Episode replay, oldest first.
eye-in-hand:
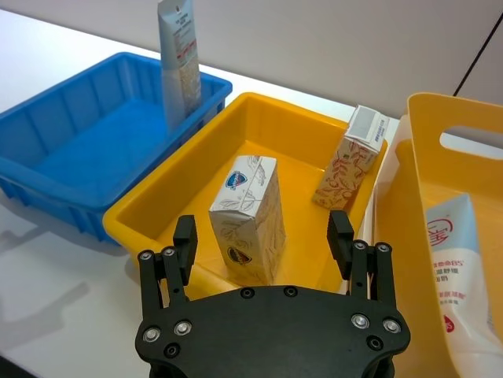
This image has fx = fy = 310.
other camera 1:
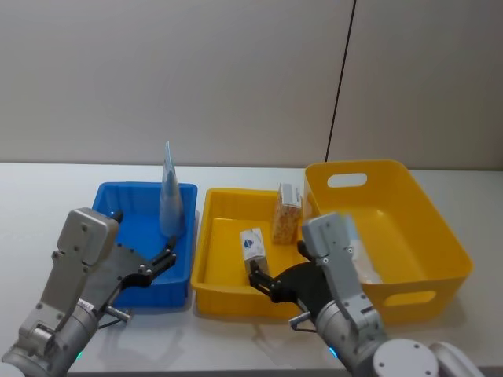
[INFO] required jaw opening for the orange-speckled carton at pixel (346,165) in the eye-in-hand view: 3.4 centimetres
